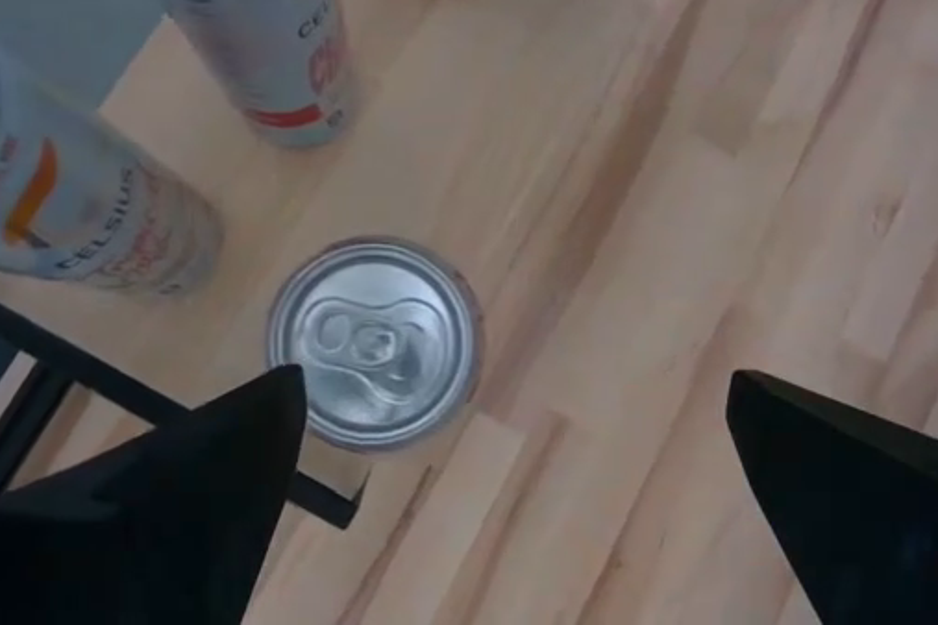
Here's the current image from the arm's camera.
<question>how far r the fingers from the Diet can located at [374, 318]
1. 31 centimeters
2. 7 centimeters
3. 65 centimeters
4. 14 centimeters</question>
<answer>2.</answer>
